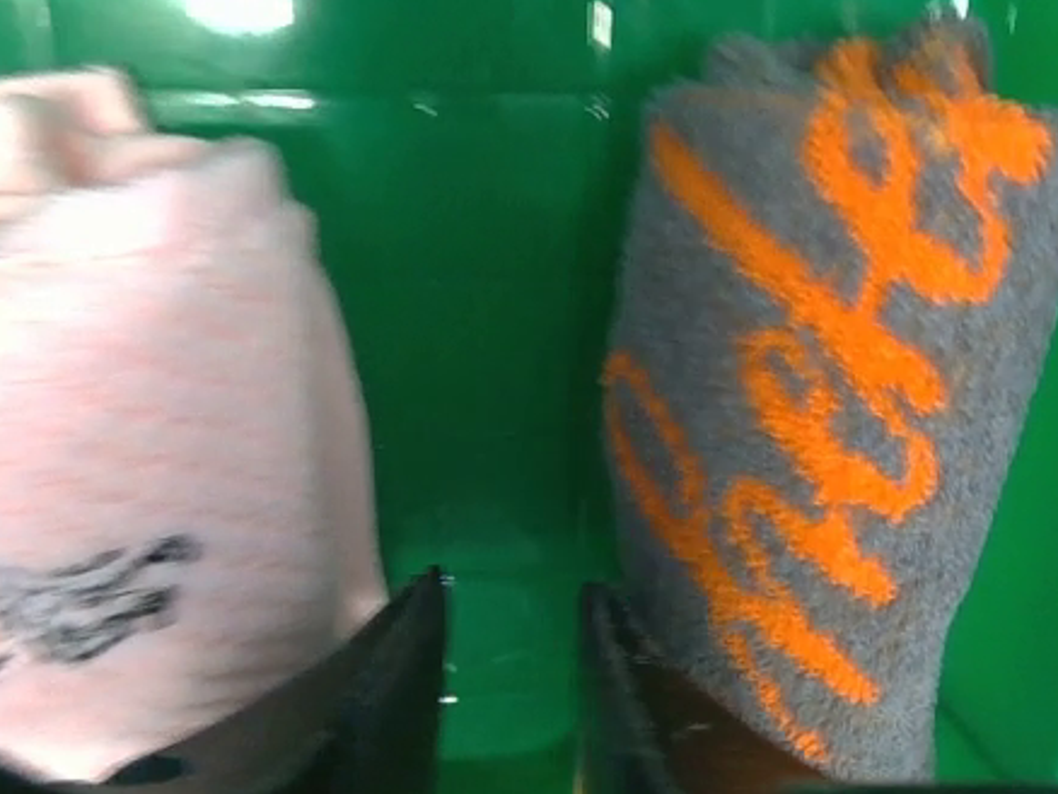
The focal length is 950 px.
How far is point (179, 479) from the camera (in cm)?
10.4
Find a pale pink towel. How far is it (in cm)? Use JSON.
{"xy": [73, 413], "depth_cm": 9.7}
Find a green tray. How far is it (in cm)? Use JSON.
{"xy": [448, 63], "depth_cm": 13.6}
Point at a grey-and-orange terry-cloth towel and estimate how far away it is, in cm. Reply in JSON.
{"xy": [856, 220], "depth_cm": 10.1}
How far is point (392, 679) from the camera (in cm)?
10.0
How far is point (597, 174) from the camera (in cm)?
14.6
